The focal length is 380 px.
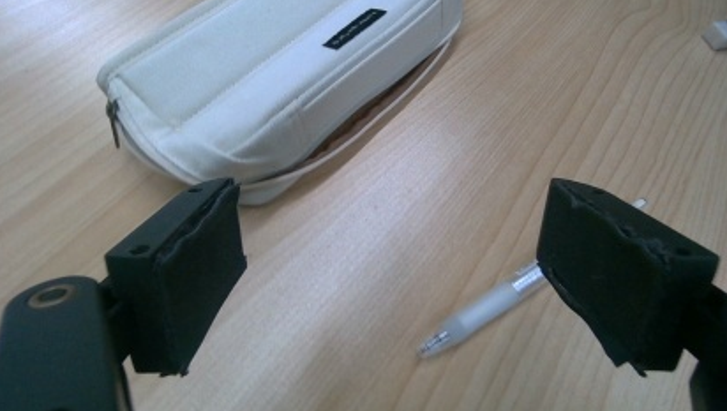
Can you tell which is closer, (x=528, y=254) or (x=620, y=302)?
(x=620, y=302)

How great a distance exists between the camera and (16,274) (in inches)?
7.30

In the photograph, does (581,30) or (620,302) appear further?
(581,30)

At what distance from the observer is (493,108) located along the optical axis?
0.779ft

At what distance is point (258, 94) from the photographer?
18.3 centimetres

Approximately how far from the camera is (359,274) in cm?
18.9

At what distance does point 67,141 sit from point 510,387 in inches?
10.53

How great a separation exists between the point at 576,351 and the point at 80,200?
260 millimetres

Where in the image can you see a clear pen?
[500,306]

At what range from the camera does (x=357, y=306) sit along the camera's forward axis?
182mm

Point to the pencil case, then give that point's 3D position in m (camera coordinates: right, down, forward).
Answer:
(277, 73), at (-0.043, -0.066, 0.191)

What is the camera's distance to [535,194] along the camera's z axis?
0.21 metres

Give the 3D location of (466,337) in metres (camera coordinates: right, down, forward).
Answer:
(0.048, 0.061, 0.177)

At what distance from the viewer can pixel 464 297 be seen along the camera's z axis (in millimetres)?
185

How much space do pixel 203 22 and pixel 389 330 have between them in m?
0.19

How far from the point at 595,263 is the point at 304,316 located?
0.13m

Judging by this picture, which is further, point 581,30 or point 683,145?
point 581,30

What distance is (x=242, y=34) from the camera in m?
0.21

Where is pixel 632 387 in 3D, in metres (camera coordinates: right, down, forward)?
(0.121, 0.081, 0.169)
